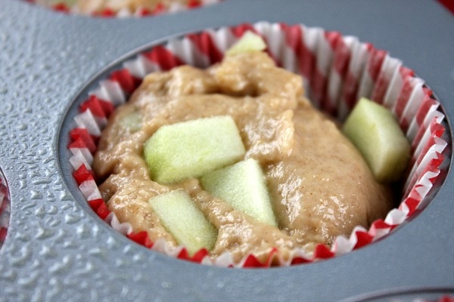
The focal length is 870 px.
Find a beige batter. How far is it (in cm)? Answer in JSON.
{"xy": [266, 134], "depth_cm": 15.0}
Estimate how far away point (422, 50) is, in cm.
16.4
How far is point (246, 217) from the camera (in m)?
0.136
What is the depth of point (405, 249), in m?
0.128
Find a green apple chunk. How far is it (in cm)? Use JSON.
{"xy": [193, 149], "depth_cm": 14.6}
